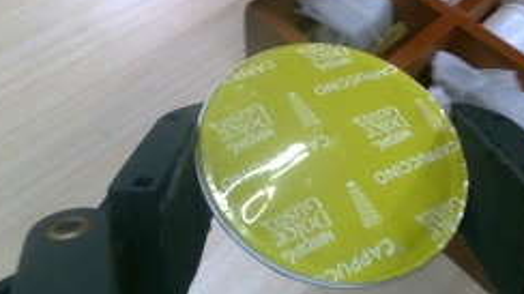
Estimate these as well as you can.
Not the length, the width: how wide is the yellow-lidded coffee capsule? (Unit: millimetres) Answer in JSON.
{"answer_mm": 47}
